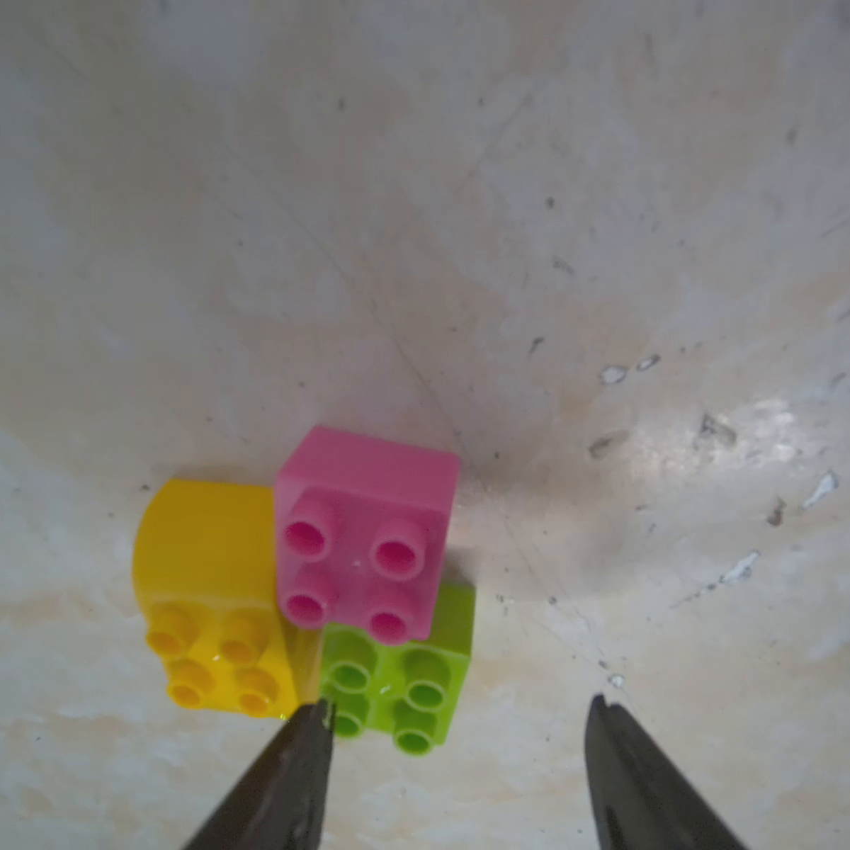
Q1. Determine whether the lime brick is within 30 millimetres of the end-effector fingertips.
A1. yes

